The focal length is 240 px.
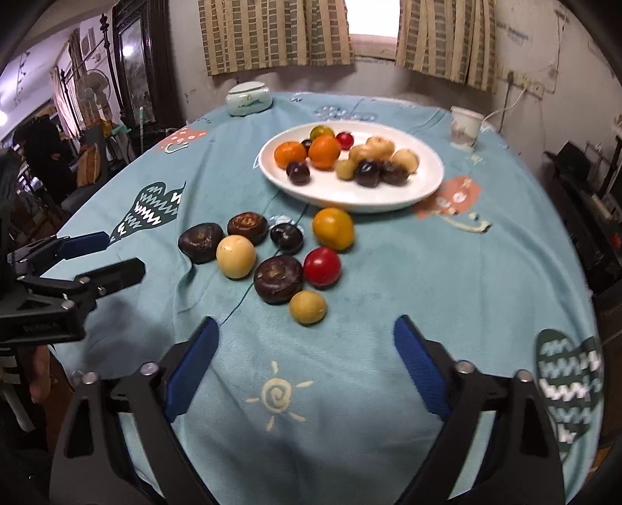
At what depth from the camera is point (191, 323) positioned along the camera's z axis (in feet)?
0.589

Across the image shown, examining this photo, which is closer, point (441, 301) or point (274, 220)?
point (441, 301)

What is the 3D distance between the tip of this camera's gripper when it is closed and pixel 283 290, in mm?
59

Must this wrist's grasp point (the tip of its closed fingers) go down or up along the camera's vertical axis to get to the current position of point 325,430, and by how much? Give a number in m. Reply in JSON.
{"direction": "down", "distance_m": 0.076}

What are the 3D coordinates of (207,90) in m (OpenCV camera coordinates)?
(-0.663, -1.083, 1.204)

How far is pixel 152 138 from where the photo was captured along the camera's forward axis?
4.300 ft

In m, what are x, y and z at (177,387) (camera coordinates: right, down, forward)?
(-0.044, 0.046, 0.063)

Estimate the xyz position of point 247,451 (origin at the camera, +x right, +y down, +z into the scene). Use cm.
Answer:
(-3.9, 12.7, 11.0)

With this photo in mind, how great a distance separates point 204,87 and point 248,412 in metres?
1.739

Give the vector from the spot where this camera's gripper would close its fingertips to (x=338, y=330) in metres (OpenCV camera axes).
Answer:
(0.022, 0.022, 0.045)

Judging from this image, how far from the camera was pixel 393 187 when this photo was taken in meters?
0.283

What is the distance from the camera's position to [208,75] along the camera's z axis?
1.046 meters

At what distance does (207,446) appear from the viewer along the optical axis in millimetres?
110

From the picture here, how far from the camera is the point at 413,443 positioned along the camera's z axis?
0.107 metres

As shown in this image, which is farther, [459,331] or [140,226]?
[140,226]

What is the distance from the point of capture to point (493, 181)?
0.283 metres

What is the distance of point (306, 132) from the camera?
1.213ft

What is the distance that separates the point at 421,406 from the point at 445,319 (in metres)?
0.074

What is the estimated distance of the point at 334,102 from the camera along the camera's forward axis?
576 mm

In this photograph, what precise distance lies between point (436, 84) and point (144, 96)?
5.961ft

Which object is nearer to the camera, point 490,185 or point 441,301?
point 441,301

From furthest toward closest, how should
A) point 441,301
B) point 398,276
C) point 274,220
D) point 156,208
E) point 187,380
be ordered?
point 156,208, point 274,220, point 398,276, point 441,301, point 187,380

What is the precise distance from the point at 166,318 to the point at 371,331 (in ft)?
0.579

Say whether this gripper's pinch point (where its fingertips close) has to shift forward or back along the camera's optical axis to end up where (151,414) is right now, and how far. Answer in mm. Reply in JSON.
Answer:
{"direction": "back", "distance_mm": 84}

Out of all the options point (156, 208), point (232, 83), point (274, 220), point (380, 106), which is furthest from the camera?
point (232, 83)

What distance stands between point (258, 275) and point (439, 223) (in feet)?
0.641

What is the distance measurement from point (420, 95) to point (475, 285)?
1109mm
